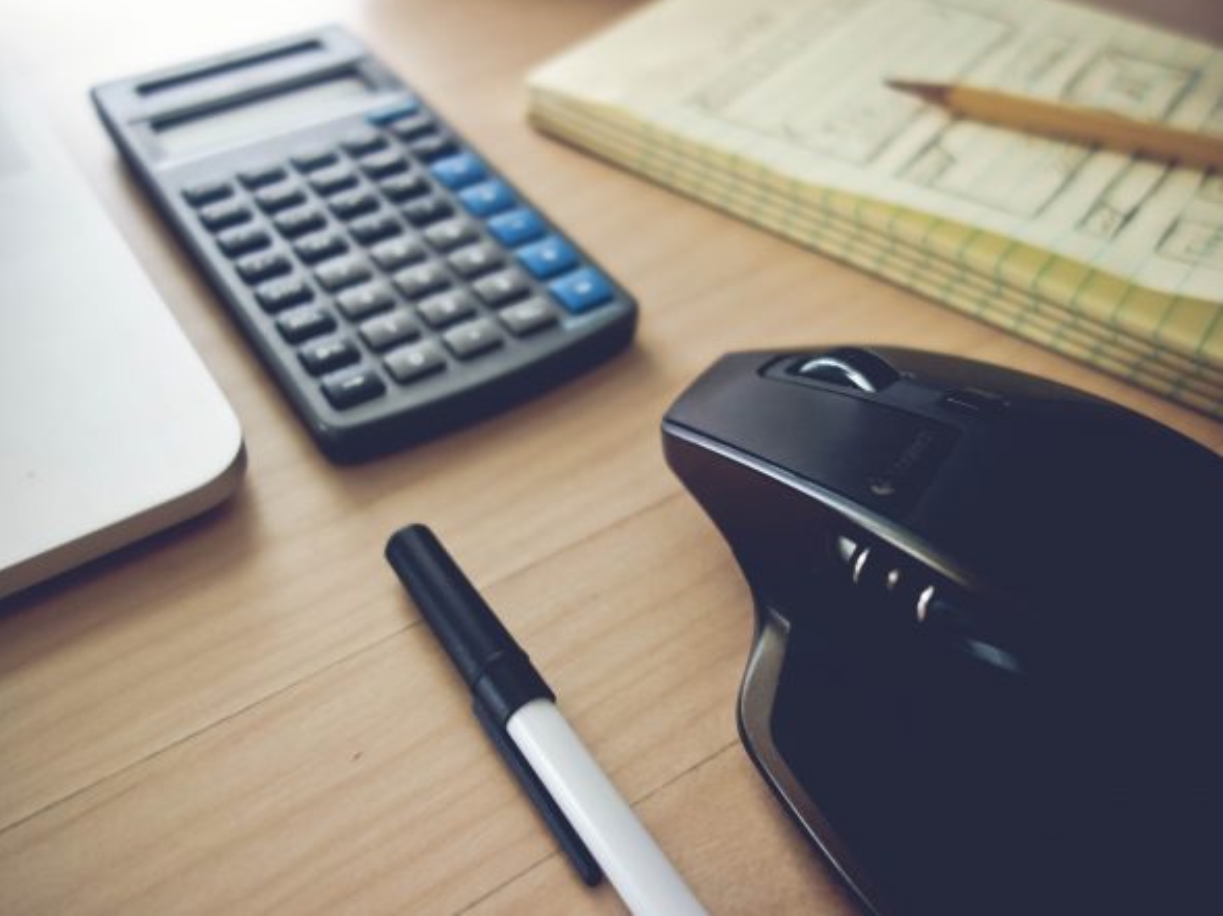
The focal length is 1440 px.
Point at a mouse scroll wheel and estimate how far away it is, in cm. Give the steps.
Location: (850, 370)
Opposite edges: (798, 366), (898, 374)
Apparent size = sqrt((898 - 798)**2 + (374 - 366)**2) = 100 px
Actual size ~ 1.9 cm
Depth = focal length * actual size / apparent size = 1440 * 1.9 / 100 = 27.4 cm
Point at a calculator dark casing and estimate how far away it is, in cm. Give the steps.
Location: (297, 385)
Opposite edges: (148, 73), (513, 401)
Apparent size = sqrt((513 - 148)**2 + (401 - 73)**2) = 491 px
Actual size ~ 10.8 cm
Depth = focal length * actual size / apparent size = 1440 * 10.8 / 491 = 31.7 cm
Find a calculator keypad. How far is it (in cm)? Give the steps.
Location: (393, 256)
Opposite edges: (185, 202), (617, 298)
Apparent size = sqrt((617 - 185)**2 + (298 - 202)**2) = 443 px
Actual size ~ 9.9 cm
Depth = focal length * actual size / apparent size = 1440 * 9.9 / 443 = 32.2 cm
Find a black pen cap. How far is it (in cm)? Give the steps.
Location: (464, 624)
Opposite edges: (397, 530), (522, 705)
Apparent size = sqrt((522 - 397)**2 + (705 - 530)**2) = 215 px
Actual size ~ 3.9 cm
Depth = focal length * actual size / apparent size = 1440 * 3.9 / 215 = 26.1 cm
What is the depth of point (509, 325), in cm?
31.1
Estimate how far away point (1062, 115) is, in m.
0.346
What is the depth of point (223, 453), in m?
0.282
